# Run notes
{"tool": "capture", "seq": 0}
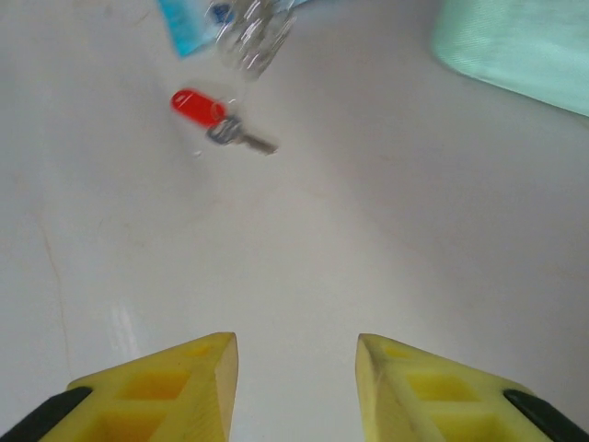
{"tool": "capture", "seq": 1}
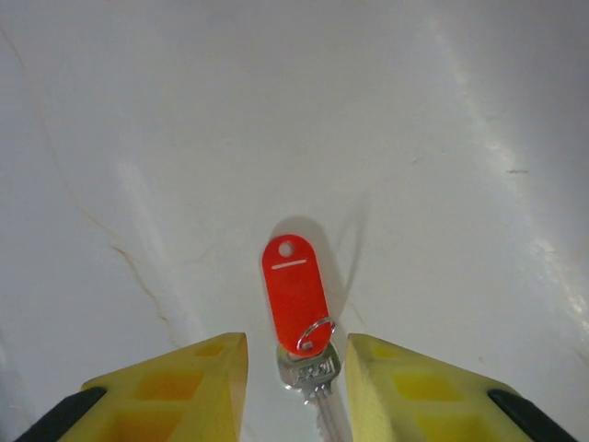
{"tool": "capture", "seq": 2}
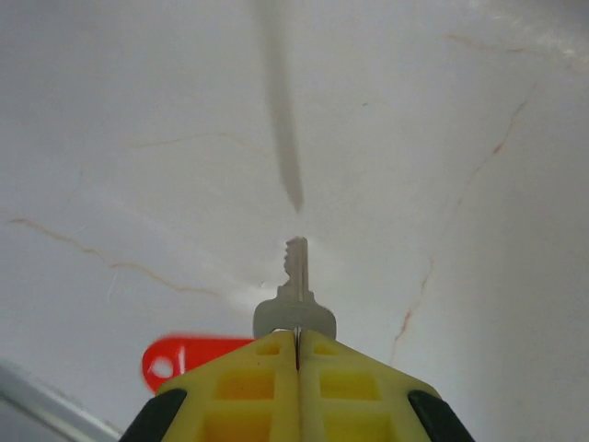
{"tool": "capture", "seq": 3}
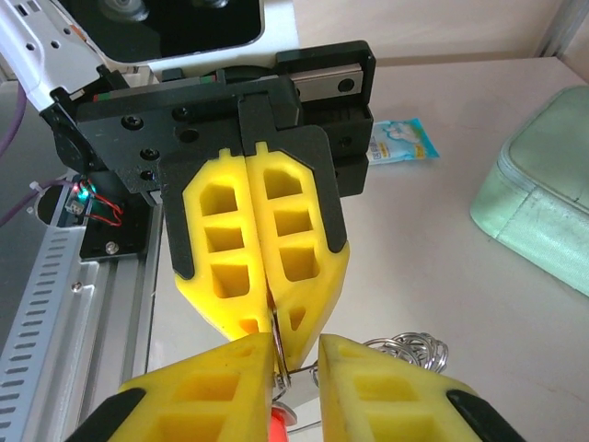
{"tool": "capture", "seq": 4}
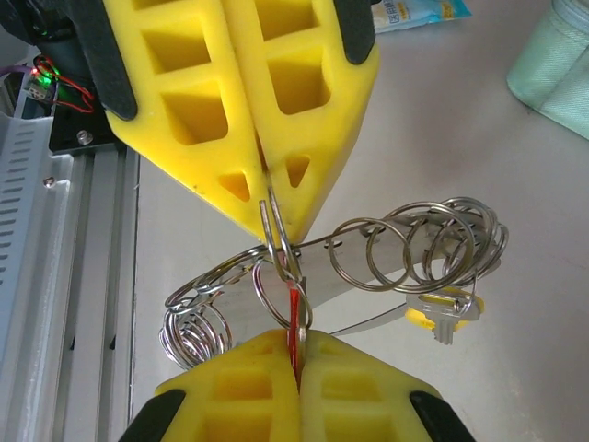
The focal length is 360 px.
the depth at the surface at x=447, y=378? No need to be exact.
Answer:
240 mm
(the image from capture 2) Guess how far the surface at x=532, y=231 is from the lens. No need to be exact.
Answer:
136 mm
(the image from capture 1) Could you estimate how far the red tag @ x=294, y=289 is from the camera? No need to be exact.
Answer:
146 mm
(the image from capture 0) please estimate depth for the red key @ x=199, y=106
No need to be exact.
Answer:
269 mm
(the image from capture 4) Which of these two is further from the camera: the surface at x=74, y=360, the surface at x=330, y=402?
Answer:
the surface at x=74, y=360
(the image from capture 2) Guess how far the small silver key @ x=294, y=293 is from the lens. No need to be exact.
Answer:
148 mm
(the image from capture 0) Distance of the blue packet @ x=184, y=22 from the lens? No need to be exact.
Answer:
303 mm
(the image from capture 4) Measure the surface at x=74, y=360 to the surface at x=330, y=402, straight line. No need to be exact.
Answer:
261 mm
